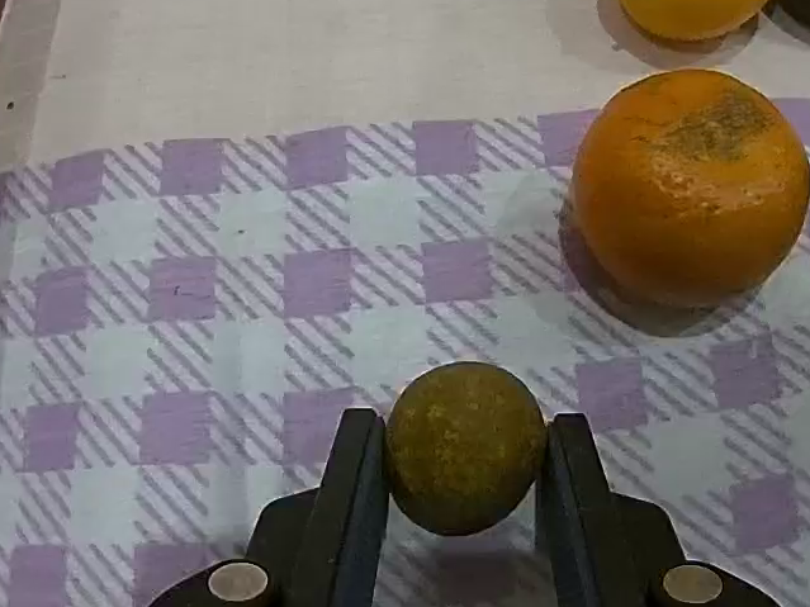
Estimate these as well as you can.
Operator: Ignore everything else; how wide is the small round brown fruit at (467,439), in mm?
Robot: That'd be about 23 millimeters.
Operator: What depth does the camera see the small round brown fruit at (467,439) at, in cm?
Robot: I'd estimate 10.9 centimeters.
